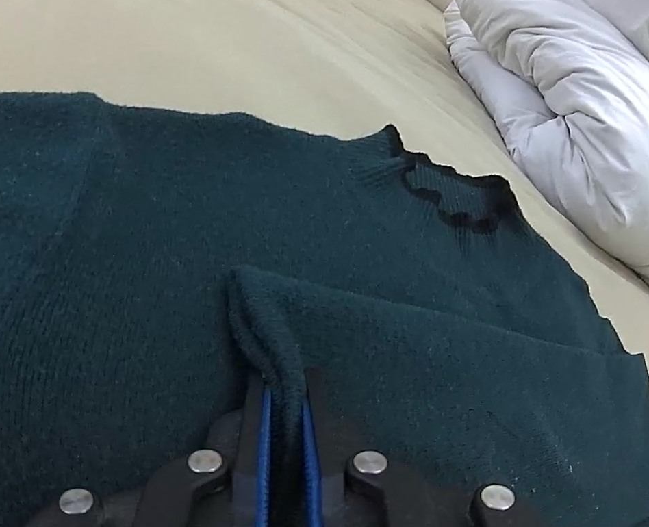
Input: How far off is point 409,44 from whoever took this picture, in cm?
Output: 58 cm.
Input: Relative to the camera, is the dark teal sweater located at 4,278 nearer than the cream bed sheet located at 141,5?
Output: Yes.
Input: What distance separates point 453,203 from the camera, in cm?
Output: 23 cm.
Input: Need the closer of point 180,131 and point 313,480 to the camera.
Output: Point 313,480.
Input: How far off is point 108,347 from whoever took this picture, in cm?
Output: 9 cm.
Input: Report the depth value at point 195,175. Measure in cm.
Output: 14 cm.
